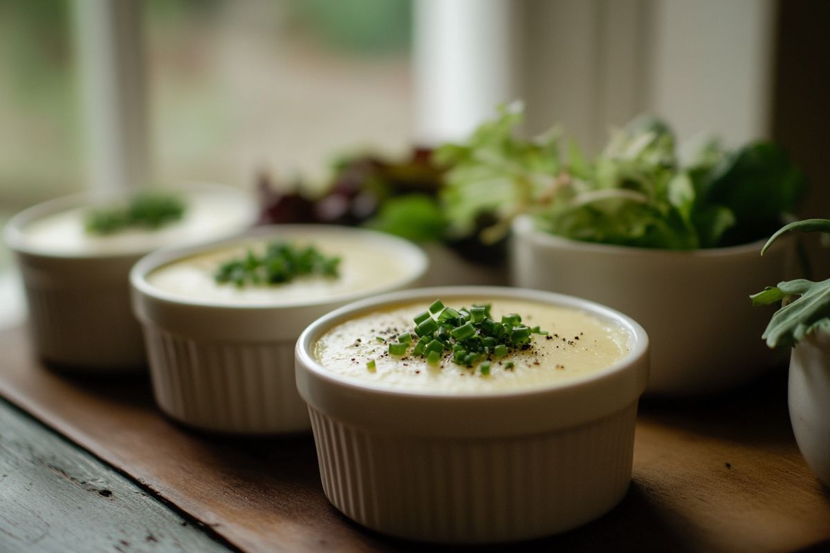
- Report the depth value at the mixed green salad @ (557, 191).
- 43.6 centimeters.
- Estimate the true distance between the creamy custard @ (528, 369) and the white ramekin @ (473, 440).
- 3.0 centimeters.
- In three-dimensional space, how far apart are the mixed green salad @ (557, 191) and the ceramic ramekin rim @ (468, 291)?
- 4.8 centimeters.
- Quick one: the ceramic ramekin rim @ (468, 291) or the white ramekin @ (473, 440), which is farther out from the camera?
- The ceramic ramekin rim.
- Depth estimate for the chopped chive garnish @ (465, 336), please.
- 36.5 centimeters.
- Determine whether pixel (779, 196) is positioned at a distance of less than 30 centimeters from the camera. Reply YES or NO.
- NO.
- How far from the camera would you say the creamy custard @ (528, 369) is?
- 35.5 centimeters.
